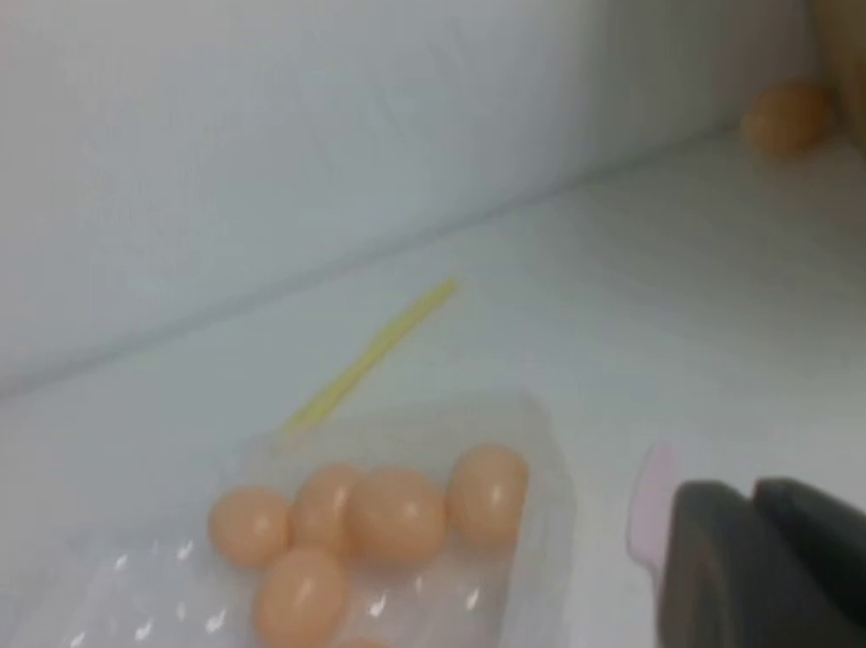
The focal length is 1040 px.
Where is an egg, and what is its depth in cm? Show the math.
Location: (397, 509)
Opposite edges: (347, 516), (445, 516)
Size in the image = 445 - 347 = 98 px
Real size ≈ 4.8 cm
Depth = focal length × real size / size in the image = 1040 × 4.8 / 98 = 50.9 cm
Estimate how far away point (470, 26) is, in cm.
65.2
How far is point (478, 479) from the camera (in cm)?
47.6
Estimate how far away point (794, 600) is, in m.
0.090
